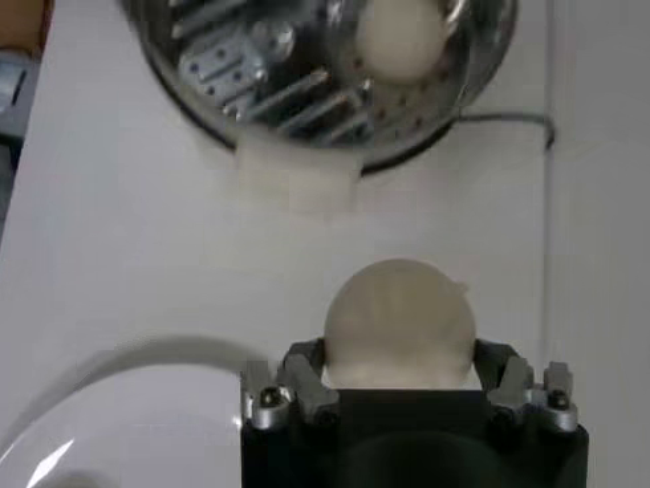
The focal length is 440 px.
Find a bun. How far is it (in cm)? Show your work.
Location: (398, 324)
Edge pixels: (325, 323), (475, 323)
Size in the image = 475 - 325 = 150 px
True size: about 8.0 cm
Distance = focal length * true size / size in the image = 440 * 8.0 / 150 = 23.5 cm
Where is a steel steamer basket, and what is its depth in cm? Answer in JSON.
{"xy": [325, 60], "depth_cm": 36.8}
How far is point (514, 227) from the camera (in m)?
0.547
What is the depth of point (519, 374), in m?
0.175
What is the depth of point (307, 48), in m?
0.365
